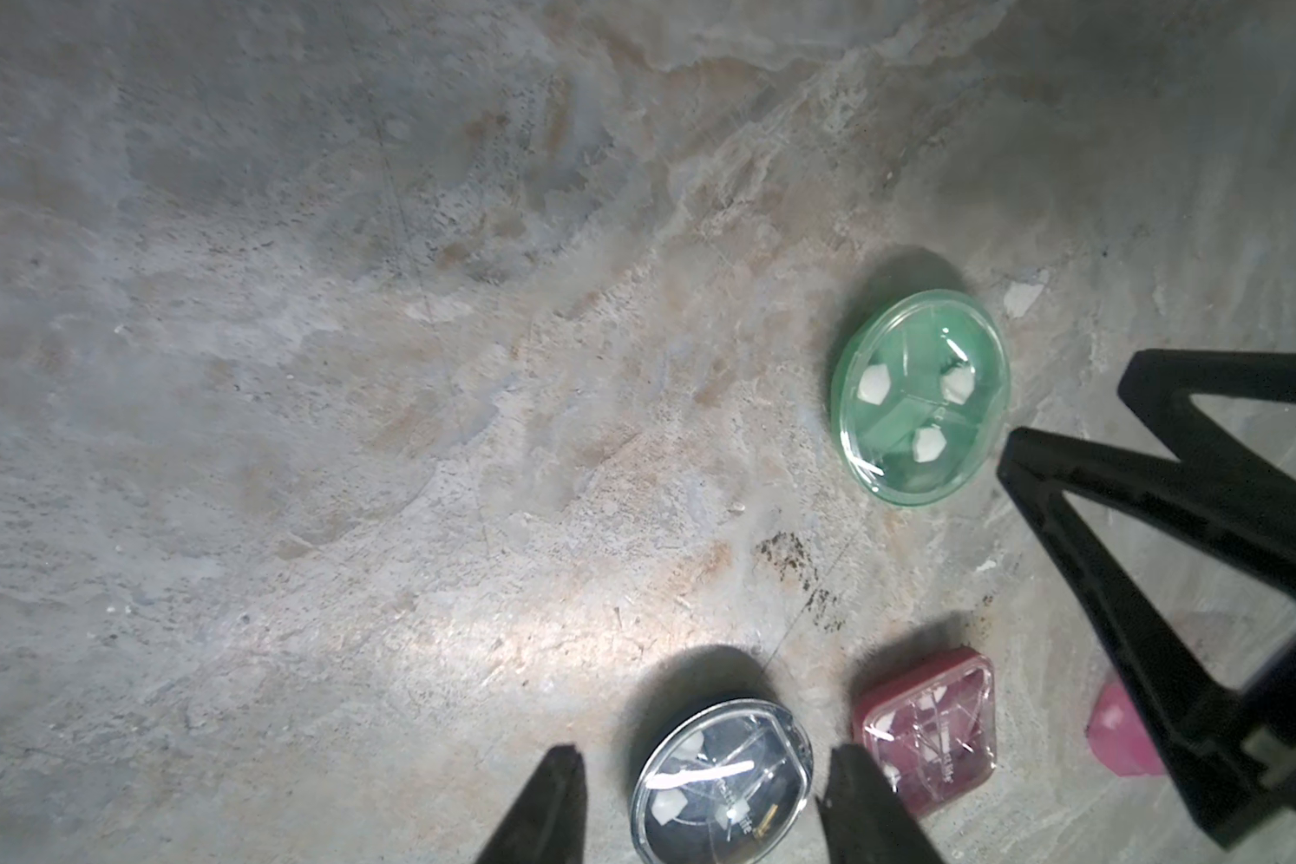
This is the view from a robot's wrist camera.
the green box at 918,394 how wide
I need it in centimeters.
roughly 8.0 centimeters

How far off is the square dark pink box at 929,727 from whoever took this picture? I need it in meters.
roughly 0.256 meters

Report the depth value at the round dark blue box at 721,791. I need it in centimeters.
roughly 23.2 centimeters

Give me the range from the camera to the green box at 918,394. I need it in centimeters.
roughly 23.4 centimeters

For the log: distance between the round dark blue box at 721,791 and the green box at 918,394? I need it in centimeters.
roughly 16.8 centimeters

